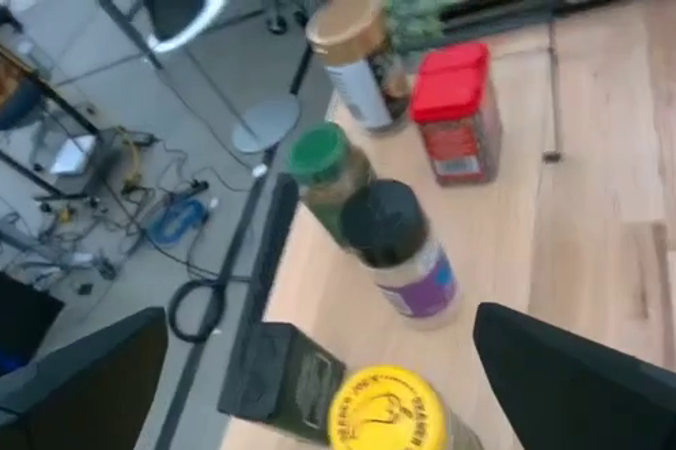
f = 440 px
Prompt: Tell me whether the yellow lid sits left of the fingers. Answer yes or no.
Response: no

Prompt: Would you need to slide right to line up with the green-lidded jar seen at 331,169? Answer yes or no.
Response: yes

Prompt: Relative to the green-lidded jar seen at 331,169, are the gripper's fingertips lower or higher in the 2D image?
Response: lower

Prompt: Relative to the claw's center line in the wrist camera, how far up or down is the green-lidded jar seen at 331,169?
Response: 0.008 m up

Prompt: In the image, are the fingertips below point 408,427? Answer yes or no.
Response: no

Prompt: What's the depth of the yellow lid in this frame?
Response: approximately 0.173 m

